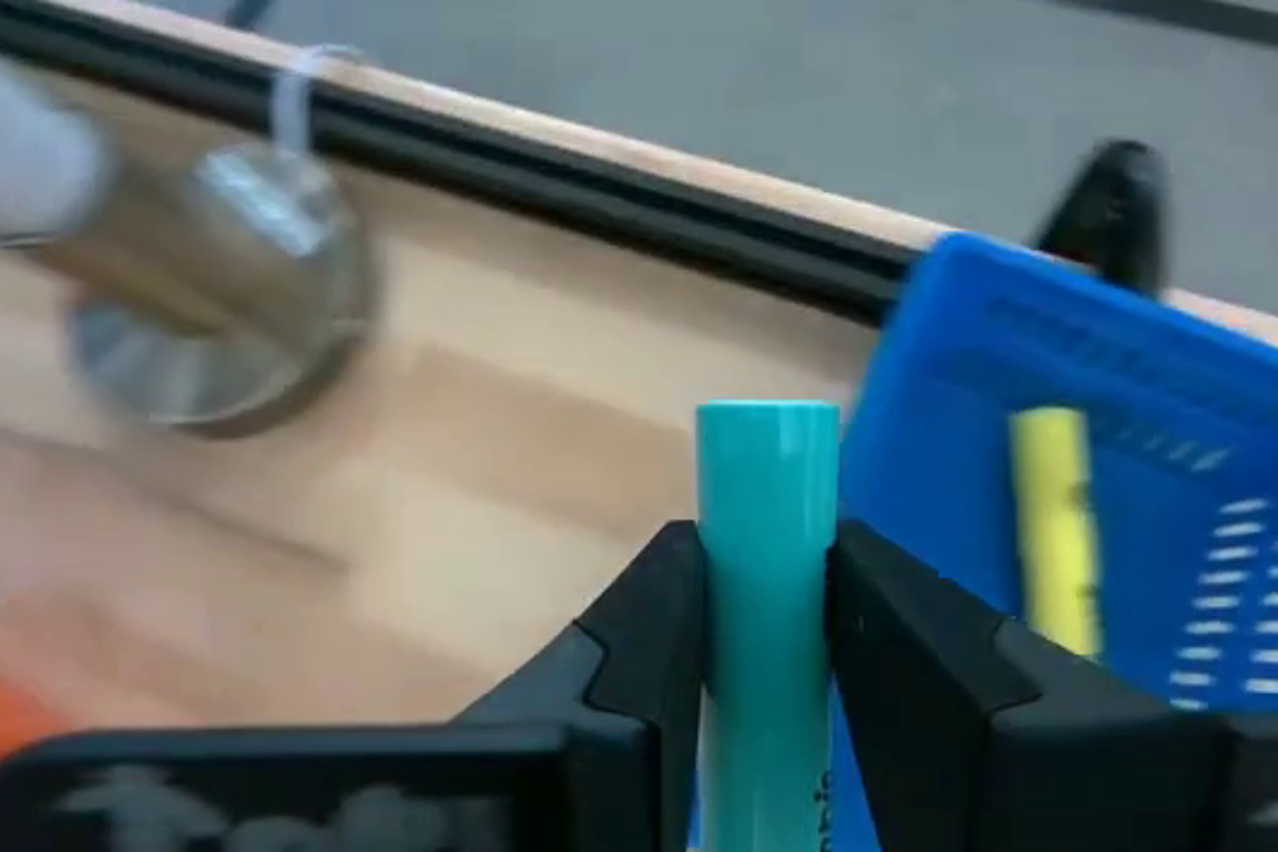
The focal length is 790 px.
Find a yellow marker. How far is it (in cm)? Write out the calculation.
Position in the image: (1057, 530)
Edges: (1019, 537), (1093, 529)
Apparent span = √((1093 − 1019)² + (537 − 529)²) = 74 px
Actual span ≈ 1.9 cm
Depth = focal length × actual span ÷ apparent span = 790 × 1.9 ÷ 74 = 20.3 cm
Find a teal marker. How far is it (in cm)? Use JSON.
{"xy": [768, 441], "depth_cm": 9.9}
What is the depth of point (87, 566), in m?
0.25
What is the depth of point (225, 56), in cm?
29.1
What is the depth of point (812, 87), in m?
1.26
